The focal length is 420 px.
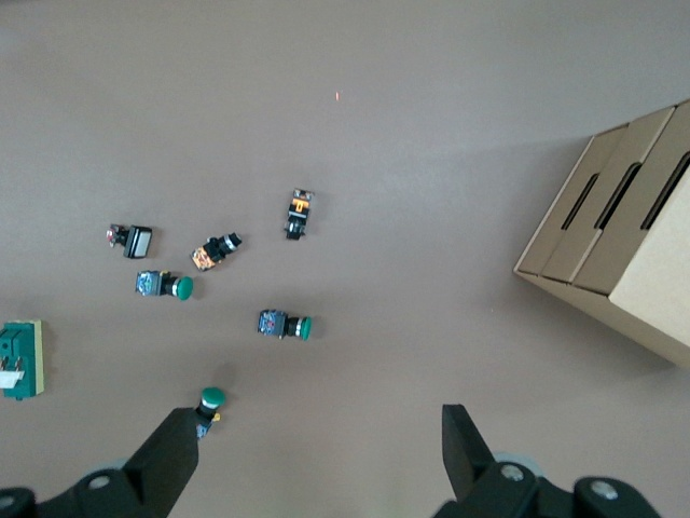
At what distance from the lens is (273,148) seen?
0.650 meters

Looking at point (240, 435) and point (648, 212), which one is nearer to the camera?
point (648, 212)

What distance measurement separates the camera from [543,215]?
651mm

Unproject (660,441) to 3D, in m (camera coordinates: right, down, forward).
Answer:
(0.511, 0.296, 0.675)

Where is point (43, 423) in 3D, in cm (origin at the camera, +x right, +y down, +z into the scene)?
(-50.9, 27.3, 69.1)

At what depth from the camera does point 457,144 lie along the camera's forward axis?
0.645 meters

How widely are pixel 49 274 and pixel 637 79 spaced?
3.203 feet

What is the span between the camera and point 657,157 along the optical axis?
459 mm

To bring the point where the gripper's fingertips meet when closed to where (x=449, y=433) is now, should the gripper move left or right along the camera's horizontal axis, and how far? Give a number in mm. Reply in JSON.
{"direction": "right", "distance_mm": 45}

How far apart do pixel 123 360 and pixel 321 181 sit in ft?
1.435

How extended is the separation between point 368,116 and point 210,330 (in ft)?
1.386

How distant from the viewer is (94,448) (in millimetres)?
694

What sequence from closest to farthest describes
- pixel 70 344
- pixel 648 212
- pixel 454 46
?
pixel 648 212 → pixel 454 46 → pixel 70 344

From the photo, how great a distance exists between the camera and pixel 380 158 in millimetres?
649

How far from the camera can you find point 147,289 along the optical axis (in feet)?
2.102

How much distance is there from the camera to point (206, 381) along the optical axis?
2.235ft

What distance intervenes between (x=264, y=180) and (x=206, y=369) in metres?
0.320

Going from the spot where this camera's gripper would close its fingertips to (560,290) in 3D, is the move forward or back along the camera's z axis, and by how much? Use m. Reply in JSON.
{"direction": "forward", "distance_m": 0.399}

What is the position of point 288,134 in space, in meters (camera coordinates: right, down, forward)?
(-0.092, -0.196, 0.648)

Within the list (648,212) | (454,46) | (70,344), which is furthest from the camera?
(70,344)

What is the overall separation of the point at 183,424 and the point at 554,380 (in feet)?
2.217

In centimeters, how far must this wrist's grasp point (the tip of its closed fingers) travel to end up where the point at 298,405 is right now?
55.2

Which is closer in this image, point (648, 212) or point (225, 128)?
point (648, 212)

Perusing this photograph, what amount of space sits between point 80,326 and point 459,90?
714 mm

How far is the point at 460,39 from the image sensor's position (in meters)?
0.631

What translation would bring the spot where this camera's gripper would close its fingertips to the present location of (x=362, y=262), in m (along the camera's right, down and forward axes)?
(0.035, -0.056, 0.498)
